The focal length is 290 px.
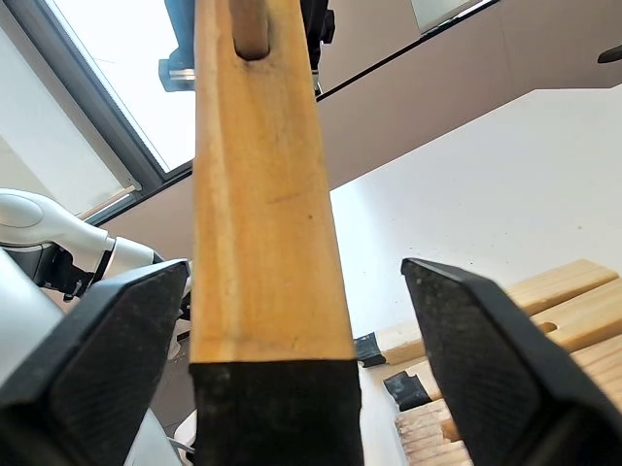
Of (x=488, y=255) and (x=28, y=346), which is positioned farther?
(x=488, y=255)

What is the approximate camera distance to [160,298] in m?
0.09

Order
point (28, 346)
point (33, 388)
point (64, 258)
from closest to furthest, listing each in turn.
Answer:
point (33, 388), point (28, 346), point (64, 258)

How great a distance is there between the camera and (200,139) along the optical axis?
87 millimetres

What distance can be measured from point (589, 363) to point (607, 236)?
18.1 centimetres

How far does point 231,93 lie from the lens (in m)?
0.09

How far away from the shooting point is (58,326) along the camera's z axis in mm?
62

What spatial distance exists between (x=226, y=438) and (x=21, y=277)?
25.1cm

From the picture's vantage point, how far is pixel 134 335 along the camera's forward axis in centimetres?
7.3

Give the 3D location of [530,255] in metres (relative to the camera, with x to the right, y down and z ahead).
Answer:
(0.256, 0.007, 0.333)

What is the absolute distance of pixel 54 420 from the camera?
51 millimetres

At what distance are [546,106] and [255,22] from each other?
31.64 inches

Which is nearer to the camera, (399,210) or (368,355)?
(368,355)

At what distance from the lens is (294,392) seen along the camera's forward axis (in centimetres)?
6.1

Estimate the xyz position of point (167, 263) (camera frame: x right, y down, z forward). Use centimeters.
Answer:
(-4.3, 0.4, 9.3)

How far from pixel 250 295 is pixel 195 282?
14mm

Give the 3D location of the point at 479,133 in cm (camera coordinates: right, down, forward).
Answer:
(41.2, -27.0, 68.9)

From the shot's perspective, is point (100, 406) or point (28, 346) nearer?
point (100, 406)

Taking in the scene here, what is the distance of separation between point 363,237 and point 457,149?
1.116 feet

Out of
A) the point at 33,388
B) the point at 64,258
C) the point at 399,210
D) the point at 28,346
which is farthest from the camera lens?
the point at 399,210

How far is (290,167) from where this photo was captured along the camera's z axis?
82 mm

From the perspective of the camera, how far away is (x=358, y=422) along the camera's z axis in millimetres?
63

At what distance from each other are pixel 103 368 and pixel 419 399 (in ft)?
0.81
